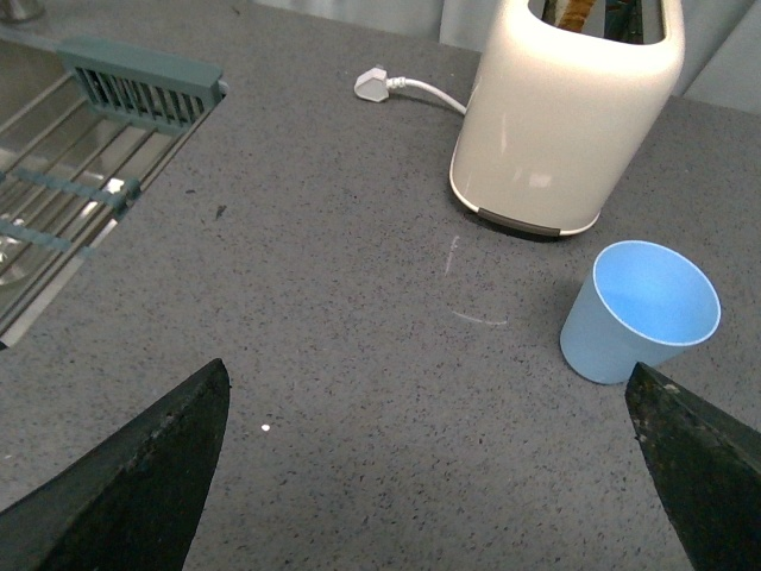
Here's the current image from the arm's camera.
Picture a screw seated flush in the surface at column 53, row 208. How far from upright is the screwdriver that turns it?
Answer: 4 deg.
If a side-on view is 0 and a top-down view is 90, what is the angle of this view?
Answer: 54 deg.
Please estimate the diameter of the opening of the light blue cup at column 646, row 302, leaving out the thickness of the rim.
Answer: 7.2 centimeters.
